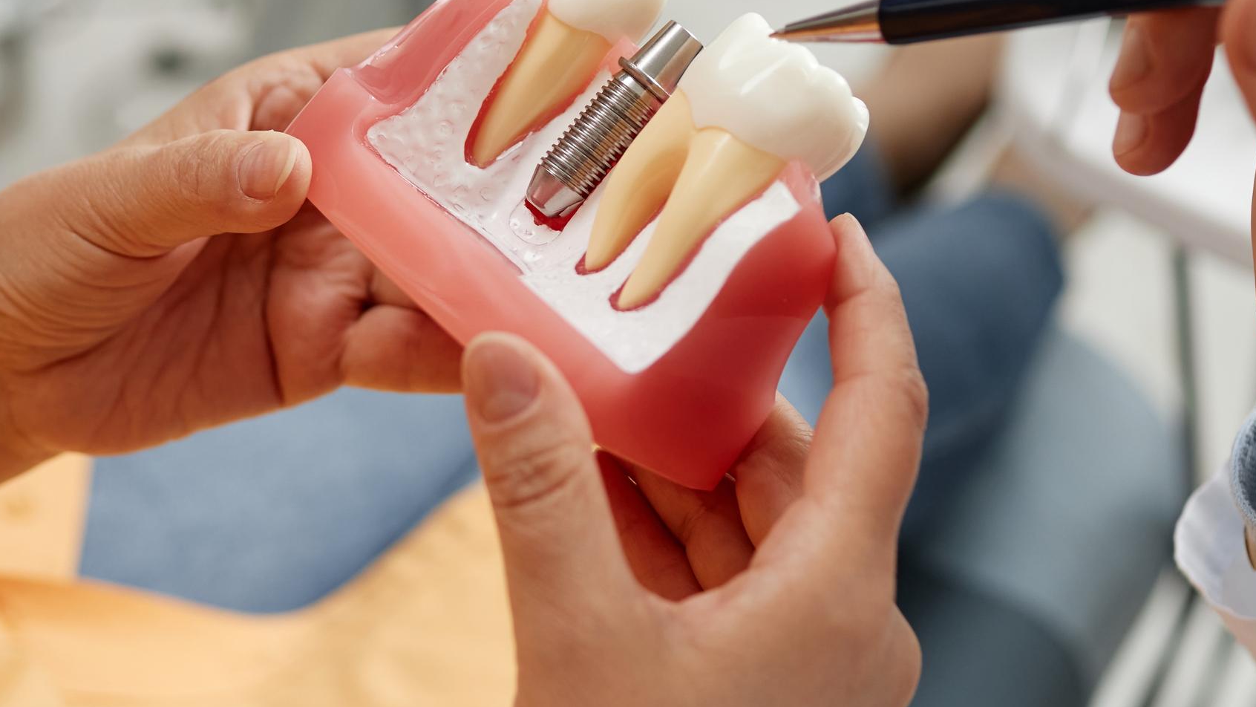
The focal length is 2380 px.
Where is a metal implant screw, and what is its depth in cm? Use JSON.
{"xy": [610, 123], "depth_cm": 46.2}
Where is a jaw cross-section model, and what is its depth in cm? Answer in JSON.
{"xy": [640, 238], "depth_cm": 46.7}
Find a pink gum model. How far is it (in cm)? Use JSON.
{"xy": [493, 287], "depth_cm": 44.8}
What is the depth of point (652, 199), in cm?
46.3
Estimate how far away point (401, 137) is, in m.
0.48
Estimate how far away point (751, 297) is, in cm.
44.6
